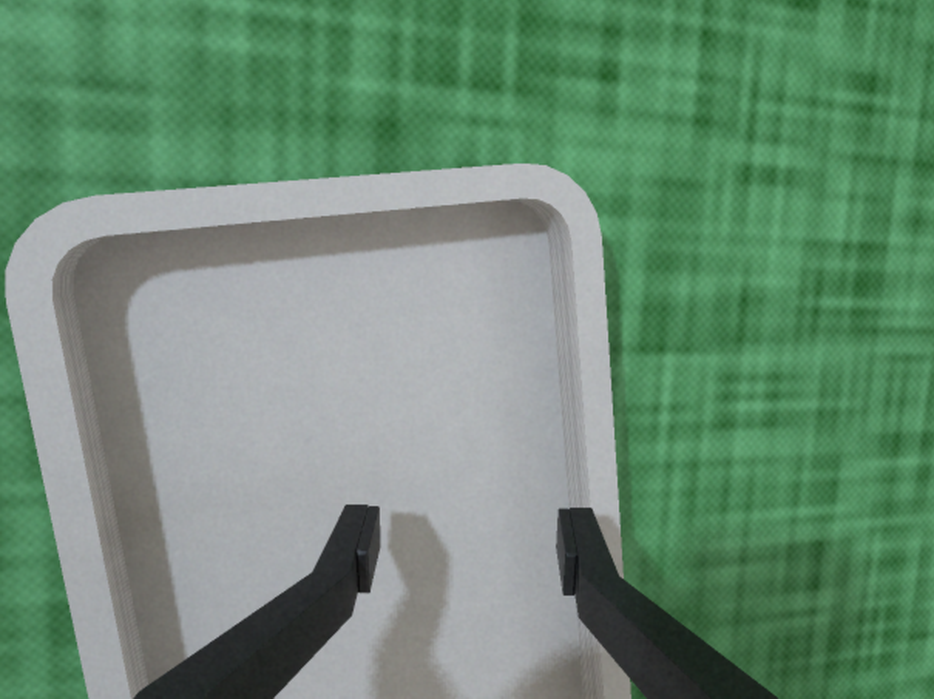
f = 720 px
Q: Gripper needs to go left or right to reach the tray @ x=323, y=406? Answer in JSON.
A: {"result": "left"}
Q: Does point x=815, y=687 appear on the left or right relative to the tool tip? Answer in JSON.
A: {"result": "right"}
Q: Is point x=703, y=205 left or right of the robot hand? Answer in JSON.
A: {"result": "right"}
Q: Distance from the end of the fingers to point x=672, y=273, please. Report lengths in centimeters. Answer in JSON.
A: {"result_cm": 8.2}
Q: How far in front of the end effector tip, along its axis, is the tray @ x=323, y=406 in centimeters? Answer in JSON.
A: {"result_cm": 1.8}
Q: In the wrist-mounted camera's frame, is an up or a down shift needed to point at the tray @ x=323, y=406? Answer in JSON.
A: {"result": "up"}
